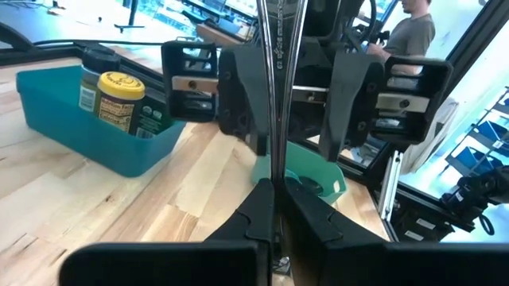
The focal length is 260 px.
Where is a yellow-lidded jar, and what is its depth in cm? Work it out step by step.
Pixel: (121, 87)
Edge pixels: (111, 123), (125, 74)
Span in pixels = √((125 - 111)² + (123 - 74)²) = 51 px
Real span ≈ 6.2 cm
Distance from the camera = focal length · real span / span in pixels = 260 · 6.2 / 51 = 31.6 cm
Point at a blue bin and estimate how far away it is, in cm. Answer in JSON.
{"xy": [128, 153], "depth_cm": 30.5}
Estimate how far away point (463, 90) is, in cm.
313.6
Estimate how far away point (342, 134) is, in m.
0.106
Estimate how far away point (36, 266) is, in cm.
20.7
